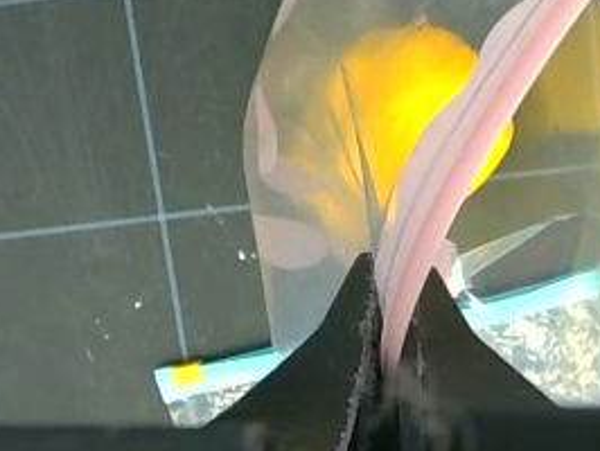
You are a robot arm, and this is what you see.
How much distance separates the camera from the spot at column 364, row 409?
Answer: It's 9.0 centimeters away.
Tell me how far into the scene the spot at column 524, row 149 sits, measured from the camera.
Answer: Maybe 38.2 centimeters.
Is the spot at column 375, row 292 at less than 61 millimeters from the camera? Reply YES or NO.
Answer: NO.
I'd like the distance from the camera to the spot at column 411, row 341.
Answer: Its depth is about 10.8 centimeters.
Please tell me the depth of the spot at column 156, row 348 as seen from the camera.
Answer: About 43.9 centimeters from the camera.
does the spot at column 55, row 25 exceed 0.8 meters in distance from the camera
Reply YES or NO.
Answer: NO.
